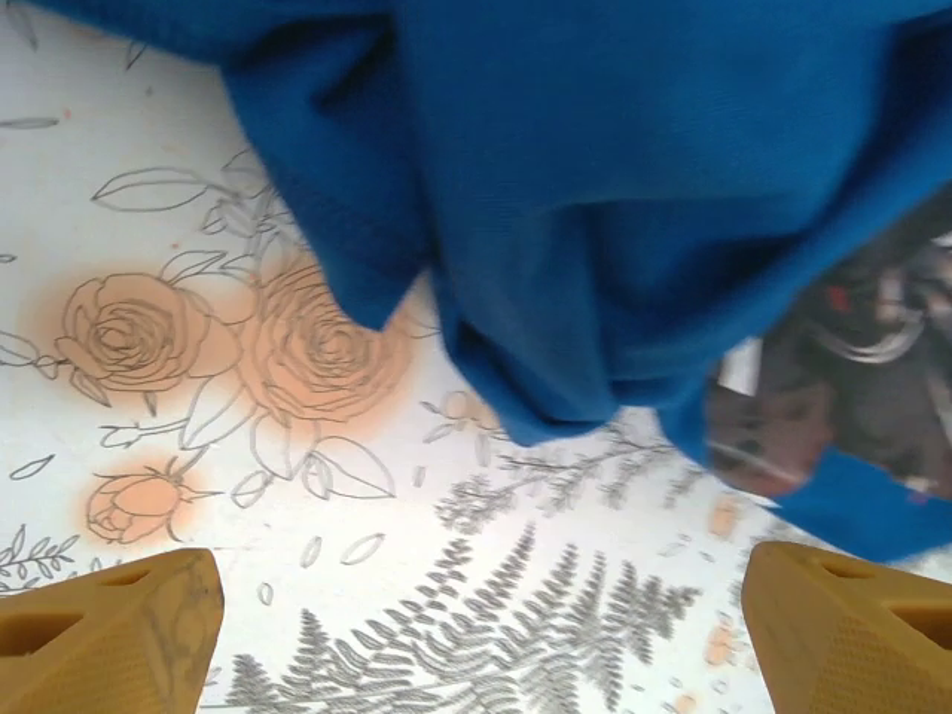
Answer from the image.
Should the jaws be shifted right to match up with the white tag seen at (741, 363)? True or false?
true

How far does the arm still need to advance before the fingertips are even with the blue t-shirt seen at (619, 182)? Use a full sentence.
The blue t-shirt lies ahead of the gripper tips, along the gripper axis, by 1.8 cm.

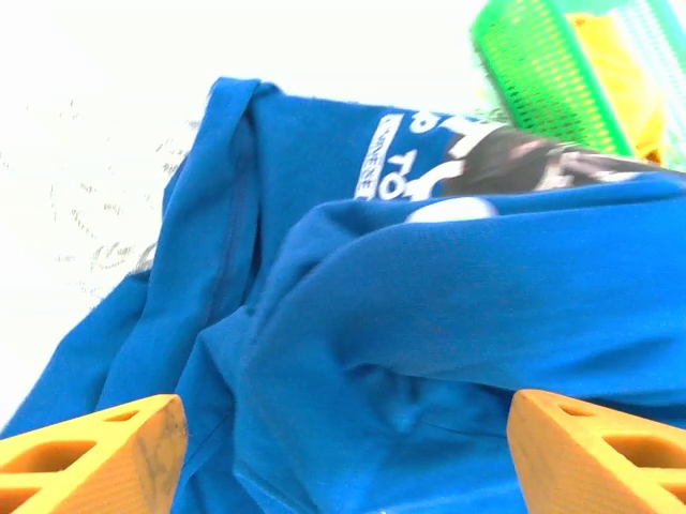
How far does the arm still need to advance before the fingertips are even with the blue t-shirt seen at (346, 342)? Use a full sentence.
The blue t-shirt lies ahead of the gripper tips, along the gripper axis, by 3.1 cm.

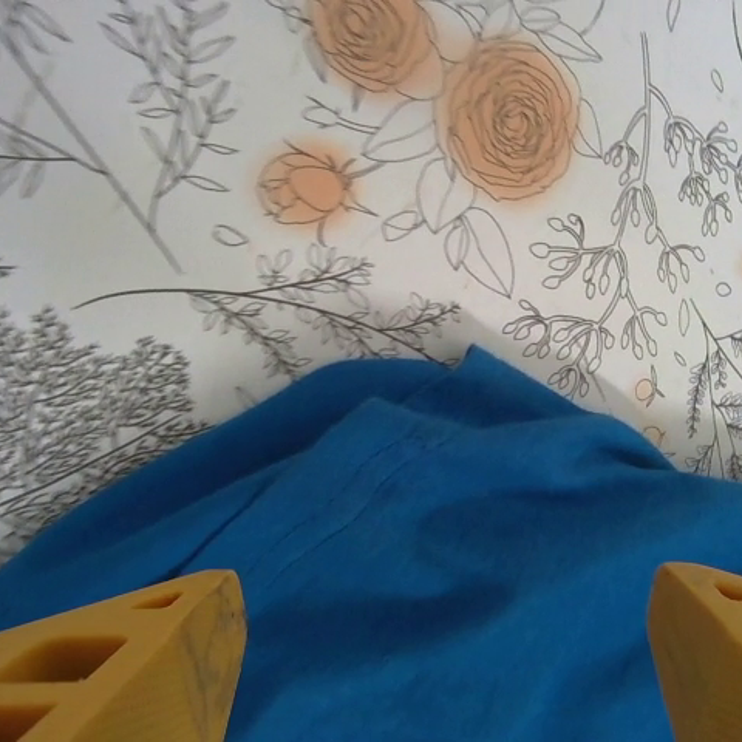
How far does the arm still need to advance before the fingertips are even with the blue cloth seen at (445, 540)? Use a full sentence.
The blue cloth lies ahead of the gripper tips, along the gripper axis, by 4.2 cm.

